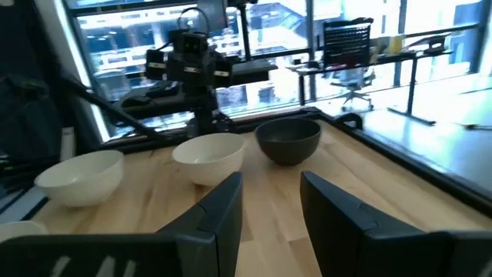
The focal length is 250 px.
- The black bowl at column 290, row 152: how wide? (Unit: inches) No need to be exact. Tell me briefly.
- 5 inches, roughly.
